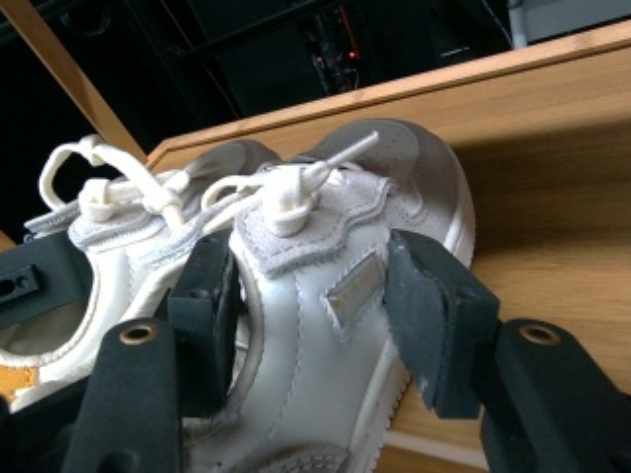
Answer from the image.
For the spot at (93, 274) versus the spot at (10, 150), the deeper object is the spot at (10, 150).
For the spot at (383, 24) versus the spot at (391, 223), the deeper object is the spot at (383, 24).
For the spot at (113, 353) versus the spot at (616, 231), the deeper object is the spot at (616, 231).
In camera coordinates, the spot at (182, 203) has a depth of 13 cm.
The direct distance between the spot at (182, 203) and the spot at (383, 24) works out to 196 cm.
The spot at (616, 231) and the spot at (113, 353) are 15 cm apart.
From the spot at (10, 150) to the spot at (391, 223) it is 120 cm.
